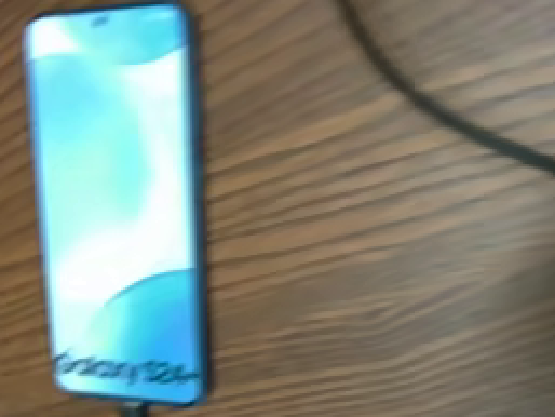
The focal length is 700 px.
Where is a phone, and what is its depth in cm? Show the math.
Location: (109, 55)
Opposite edges: (106, 10), (139, 400)
Size in pixels = √((139 − 106)² + (400 − 10)²) = 391 px
Actual size ≈ 15.4 cm
Depth = focal length × actual size ÷ size in pixels = 700 × 15.4 ÷ 391 = 27.6 cm
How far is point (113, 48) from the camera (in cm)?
26.8
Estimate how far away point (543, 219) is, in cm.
24.0
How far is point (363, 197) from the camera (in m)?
0.258
